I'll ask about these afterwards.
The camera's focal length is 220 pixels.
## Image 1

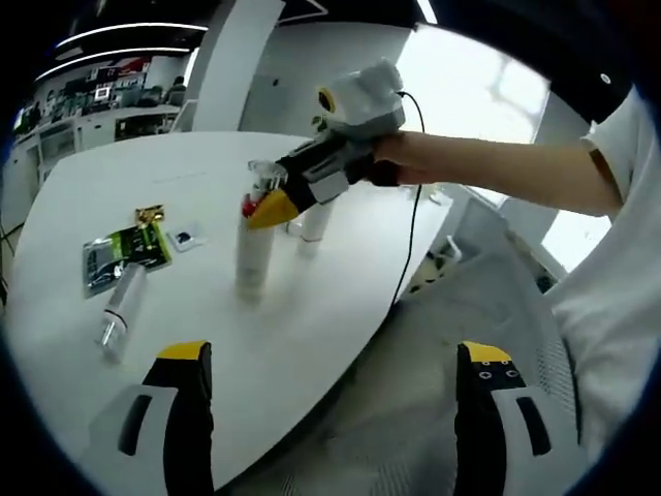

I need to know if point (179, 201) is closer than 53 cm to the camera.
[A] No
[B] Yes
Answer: [B]
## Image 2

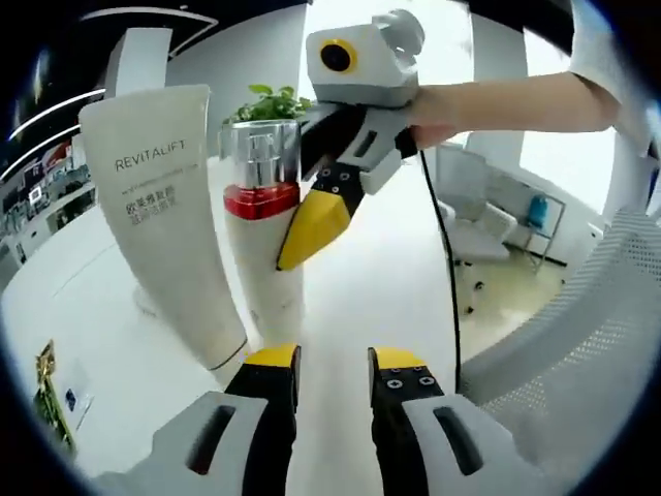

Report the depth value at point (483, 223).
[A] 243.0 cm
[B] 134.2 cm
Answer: [B]
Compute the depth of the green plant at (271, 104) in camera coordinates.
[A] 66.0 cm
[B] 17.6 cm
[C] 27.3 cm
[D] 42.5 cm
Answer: [A]
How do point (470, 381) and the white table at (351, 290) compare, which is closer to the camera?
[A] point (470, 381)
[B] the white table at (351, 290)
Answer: [A]
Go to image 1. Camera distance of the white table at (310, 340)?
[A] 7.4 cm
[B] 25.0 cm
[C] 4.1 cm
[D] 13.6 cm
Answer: [B]
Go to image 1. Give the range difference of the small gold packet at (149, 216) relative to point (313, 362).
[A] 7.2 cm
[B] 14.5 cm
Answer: [A]
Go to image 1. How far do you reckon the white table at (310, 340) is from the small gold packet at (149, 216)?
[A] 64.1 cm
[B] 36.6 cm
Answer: [B]
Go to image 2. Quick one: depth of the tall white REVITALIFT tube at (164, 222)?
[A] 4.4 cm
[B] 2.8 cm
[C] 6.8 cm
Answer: [C]
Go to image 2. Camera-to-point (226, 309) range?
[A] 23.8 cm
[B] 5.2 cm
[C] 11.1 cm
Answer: [C]
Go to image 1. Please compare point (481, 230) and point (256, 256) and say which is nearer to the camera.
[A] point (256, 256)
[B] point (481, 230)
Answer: [A]
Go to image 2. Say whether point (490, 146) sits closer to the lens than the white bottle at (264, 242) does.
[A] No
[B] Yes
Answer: [A]
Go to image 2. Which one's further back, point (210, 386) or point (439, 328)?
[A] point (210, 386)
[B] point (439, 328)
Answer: [B]
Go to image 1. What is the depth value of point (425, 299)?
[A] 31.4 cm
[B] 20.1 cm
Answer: [A]
